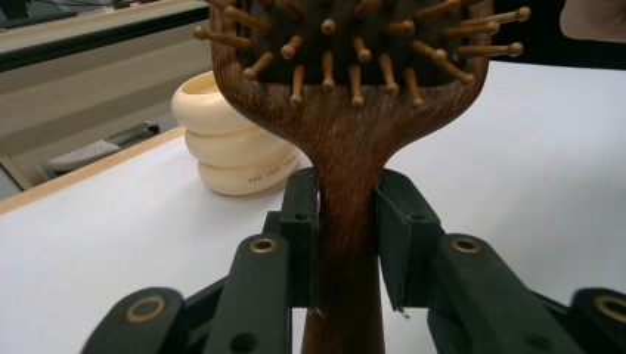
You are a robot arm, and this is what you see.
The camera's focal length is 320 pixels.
Now determine: the point at x=139, y=285 or the hairbrush near x=347, y=221, which is farther from the camera? Tell me briefly.
=> The more distant is the point at x=139, y=285.
Which has more distance from the camera: the point at x=498, y=162 or the point at x=346, y=198? Tell me briefly.
=> My answer is the point at x=498, y=162.
What depth would a depth sensor at the camera report for the point at x=58, y=137 (cm)? Round it. Tell me briefly.
=> The camera is 119 centimeters from the point at x=58, y=137.
How far off is the point at x=36, y=109 from whoever took this picture (cm)? Round it. Tell me briefly.
=> I'd say 112 centimeters.
What is the depth value of the point at x=101, y=52 (cm)? Round it. Tell me briefly.
=> Roughly 118 centimeters from the viewpoint.
Between the point at x=84, y=126 and the point at x=346, y=198, what's the distance (cm)? Round it. Tell me briefly.
=> That's roughly 147 centimeters.
Find out if the point at x=84, y=126 is farther than 76 centimeters from the camera
(yes/no)
=> Yes.
